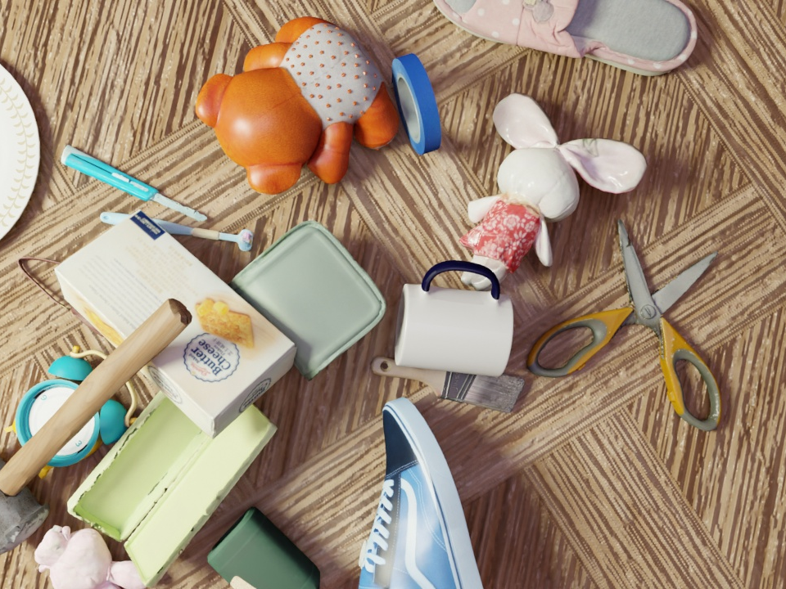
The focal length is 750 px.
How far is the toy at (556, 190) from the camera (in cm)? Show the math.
Edge pixels: (544, 111), (472, 262)
Real size across the view ≈ 16.1 cm
Size in the image = √((544 - 472)² + (262 - 111)²) = 167 px
Depth = focal length · real size / size in the image = 750 · 16.1 / 167 = 72.3 cm
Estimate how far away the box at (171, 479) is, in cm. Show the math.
Edge pixels: (253, 405), (128, 557)
Real size across the view ≈ 18.7 cm
Size in the image = √((253 - 128)² + (557 - 405)²) = 197 px
Depth = focal length · real size / size in the image = 750 · 18.7 / 197 = 71.2 cm
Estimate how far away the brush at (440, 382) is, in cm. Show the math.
Edge pixels: (372, 371), (519, 396)
Real size across the view ≈ 14.7 cm
Size in the image = √((519 - 372)² + (396 - 371)²) = 149 px
Depth = focal length · real size / size in the image = 750 · 14.7 / 149 = 74.0 cm
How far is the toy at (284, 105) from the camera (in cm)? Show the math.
Edge pixels: (231, 160), (370, 57)
Real size across the view ≈ 16.8 cm
Size in the image = √((370 - 231)² + (160 - 57)²) = 173 px
Depth = focal length · real size / size in the image = 750 · 16.8 / 173 = 72.8 cm
